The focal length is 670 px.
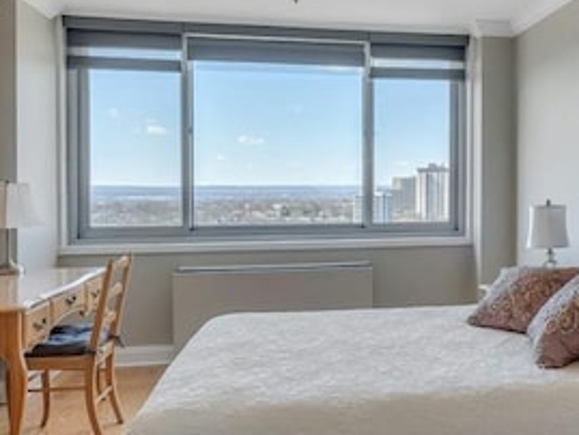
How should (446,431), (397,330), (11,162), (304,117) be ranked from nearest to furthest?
1. (446,431)
2. (397,330)
3. (11,162)
4. (304,117)

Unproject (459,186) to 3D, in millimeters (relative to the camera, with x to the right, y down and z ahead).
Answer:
(1419, -261, 5391)

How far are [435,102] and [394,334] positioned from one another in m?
3.20

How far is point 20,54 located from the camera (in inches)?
179

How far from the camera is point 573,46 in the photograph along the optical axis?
3.81m

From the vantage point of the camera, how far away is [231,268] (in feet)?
17.0

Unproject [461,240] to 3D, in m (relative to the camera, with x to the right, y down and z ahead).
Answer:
(1.40, 0.18, 5.24)

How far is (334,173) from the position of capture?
17.8 ft

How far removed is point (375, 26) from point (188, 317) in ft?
8.50

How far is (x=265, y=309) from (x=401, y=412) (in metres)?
3.24

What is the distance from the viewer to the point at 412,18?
4870mm

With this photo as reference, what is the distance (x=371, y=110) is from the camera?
17.6 ft

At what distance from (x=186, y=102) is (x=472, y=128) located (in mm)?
2207

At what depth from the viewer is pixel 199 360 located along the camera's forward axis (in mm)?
2388

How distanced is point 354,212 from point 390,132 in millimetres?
717

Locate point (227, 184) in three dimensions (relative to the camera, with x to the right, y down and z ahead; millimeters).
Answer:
(-441, -259, 5445)

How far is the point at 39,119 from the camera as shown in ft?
16.1

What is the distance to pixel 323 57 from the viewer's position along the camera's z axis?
5.26 meters

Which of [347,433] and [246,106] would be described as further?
[246,106]

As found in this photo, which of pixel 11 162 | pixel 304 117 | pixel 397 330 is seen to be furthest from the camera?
pixel 304 117

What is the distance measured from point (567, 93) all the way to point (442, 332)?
6.92 feet

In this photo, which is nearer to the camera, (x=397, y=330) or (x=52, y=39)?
(x=397, y=330)

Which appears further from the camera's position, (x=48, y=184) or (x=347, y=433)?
(x=48, y=184)
